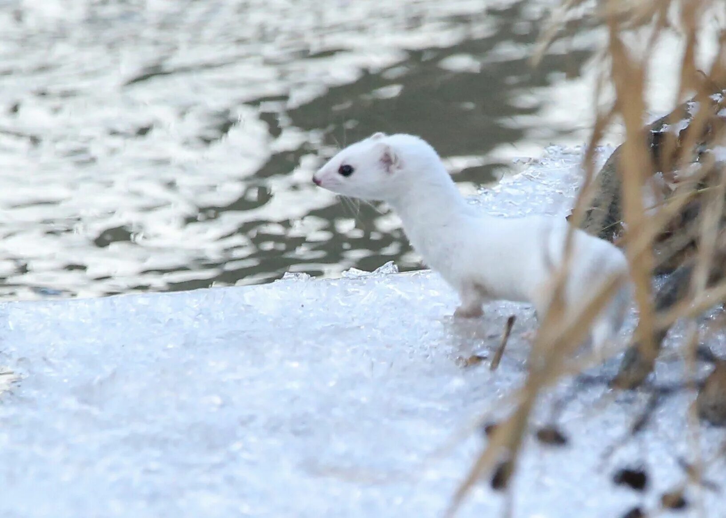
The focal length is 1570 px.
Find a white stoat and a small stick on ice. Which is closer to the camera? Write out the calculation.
White stoat: pixel (476, 233), depth ≈ 61.3 cm
Small stick on ice: pixel (502, 343), depth ≈ 55.1 cm
Depths: 55.1 < 61.3
Closer: small stick on ice
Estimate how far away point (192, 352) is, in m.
0.595
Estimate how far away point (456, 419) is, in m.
0.525
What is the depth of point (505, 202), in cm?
80.1
